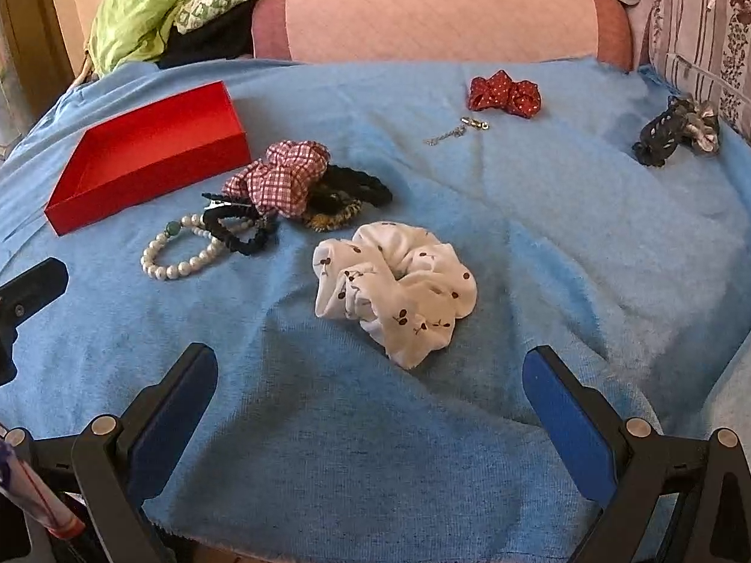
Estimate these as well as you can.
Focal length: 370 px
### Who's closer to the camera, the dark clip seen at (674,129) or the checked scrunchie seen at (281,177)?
the checked scrunchie

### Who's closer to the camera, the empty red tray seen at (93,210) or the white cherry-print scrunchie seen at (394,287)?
the white cherry-print scrunchie

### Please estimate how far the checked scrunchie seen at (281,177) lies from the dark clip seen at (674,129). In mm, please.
428 mm

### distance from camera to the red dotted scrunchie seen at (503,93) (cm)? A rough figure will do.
38 cm

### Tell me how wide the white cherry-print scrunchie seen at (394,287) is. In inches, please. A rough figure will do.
3 in

